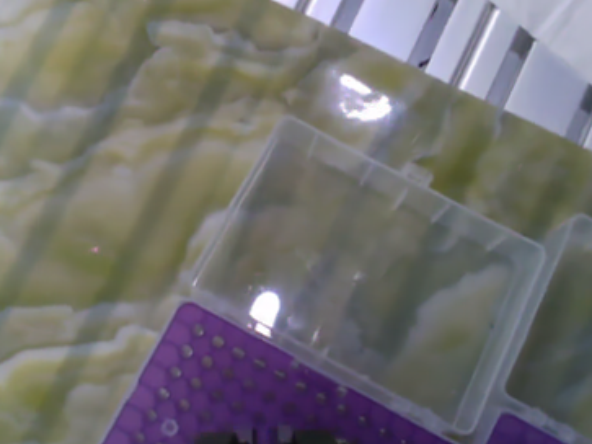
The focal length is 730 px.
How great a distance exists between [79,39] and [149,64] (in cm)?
3.3

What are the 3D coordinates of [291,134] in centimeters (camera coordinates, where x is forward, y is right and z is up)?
(32.6, -0.2, 3.9)

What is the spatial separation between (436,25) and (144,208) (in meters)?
0.15

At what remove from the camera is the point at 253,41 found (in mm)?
333

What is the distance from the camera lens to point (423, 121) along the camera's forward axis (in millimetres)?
330

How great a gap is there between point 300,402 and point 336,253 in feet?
0.25

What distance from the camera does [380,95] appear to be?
331 mm

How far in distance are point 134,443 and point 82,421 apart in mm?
52

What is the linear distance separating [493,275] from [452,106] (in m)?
0.08

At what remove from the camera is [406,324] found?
0.32 metres

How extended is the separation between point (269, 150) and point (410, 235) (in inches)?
2.83

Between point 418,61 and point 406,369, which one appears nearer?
point 406,369

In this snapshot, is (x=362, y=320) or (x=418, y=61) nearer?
(x=362, y=320)

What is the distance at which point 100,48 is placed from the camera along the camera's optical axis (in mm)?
329

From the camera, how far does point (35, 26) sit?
0.33m

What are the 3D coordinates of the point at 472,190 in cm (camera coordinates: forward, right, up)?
(32.7, 7.7, 1.4)

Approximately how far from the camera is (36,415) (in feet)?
1.00

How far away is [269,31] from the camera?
334mm

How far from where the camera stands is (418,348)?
1.032 ft

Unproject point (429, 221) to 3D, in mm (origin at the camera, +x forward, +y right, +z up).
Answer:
(323, 58, 0)
